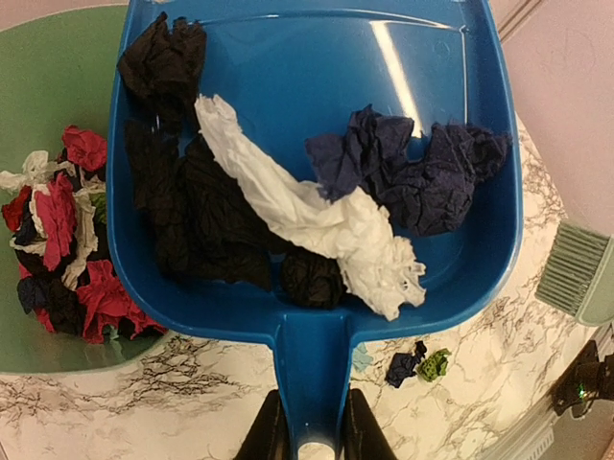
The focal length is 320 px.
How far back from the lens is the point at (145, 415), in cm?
30.5

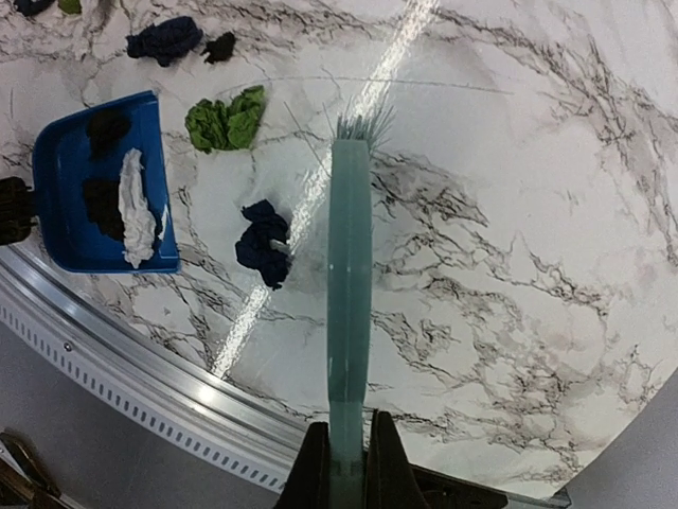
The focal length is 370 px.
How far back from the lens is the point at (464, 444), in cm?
28.7

